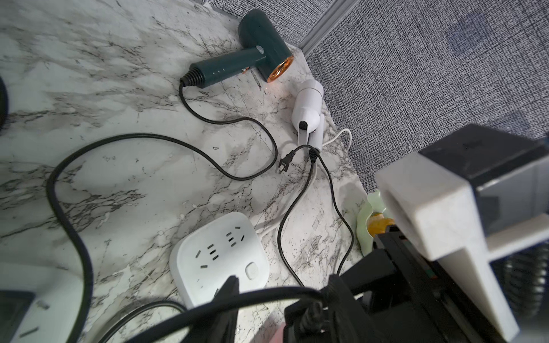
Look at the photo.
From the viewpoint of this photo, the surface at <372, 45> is 55 centimeters away.
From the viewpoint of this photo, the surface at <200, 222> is 23 centimeters away.
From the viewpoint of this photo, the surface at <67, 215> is 16 centimeters away.
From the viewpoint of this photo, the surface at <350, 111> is 63 centimeters away.
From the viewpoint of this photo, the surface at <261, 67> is 39 centimeters away.
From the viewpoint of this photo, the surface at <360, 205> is 54 centimeters away.
